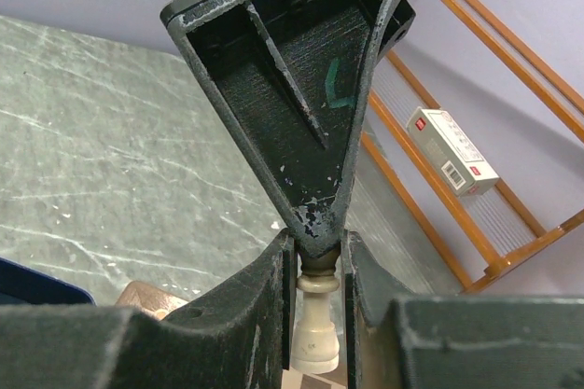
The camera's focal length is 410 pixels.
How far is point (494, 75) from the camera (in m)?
0.558
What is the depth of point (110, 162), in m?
0.452
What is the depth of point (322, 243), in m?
0.136
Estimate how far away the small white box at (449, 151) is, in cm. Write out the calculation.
True span: about 12.6 cm
Endpoints: (416, 110), (483, 193)
Span in the image = sqrt((483 - 416)^2 + (193 - 110)^2) = 107 px
Depth = focal length * true span / span in the image = 410 * 12.6 / 107 = 48.3 cm
